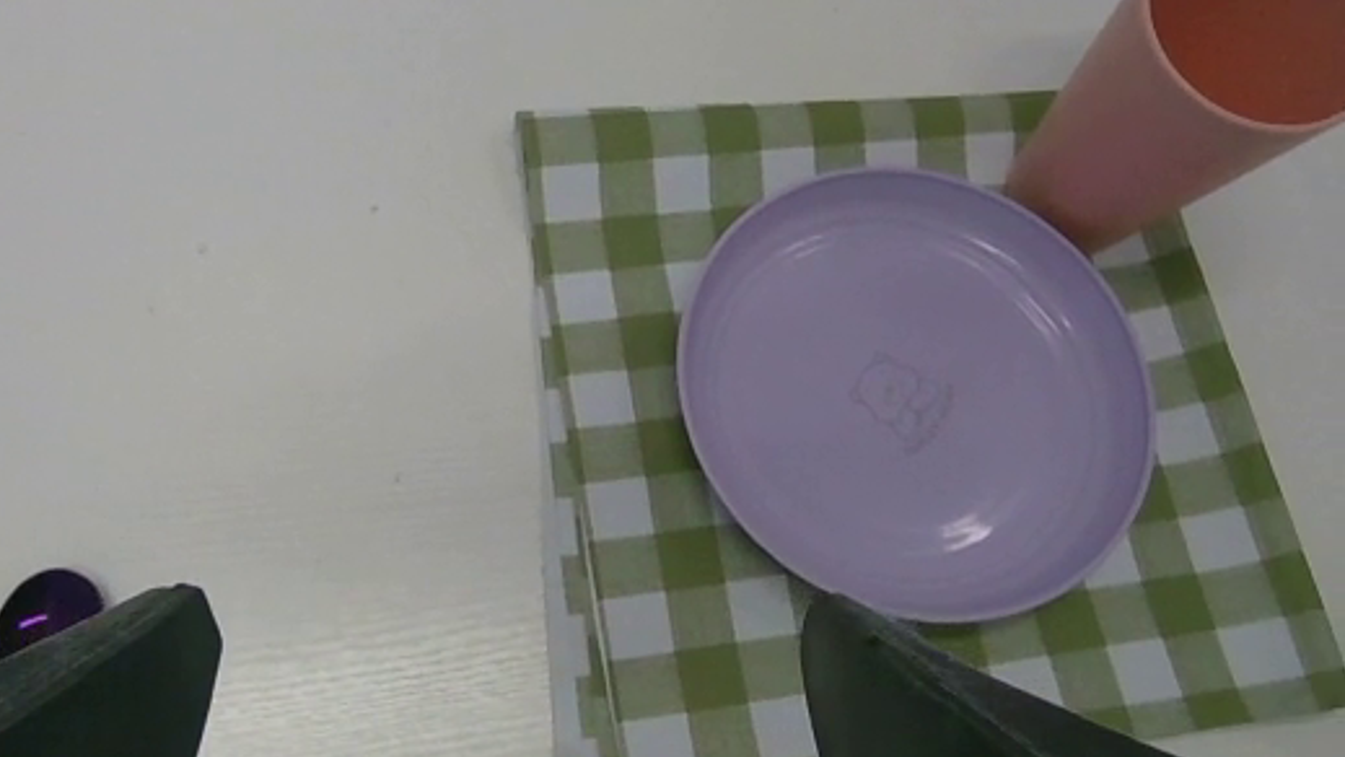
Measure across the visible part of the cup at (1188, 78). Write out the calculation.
Real size ≈ 7.6 cm
Edges: (1109, 21), (1288, 150)
Apparent size = √((1288 - 1109)² + (150 - 21)²) = 221 px
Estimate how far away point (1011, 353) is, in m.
0.440
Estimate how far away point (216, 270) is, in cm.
43.2
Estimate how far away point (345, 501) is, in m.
0.407
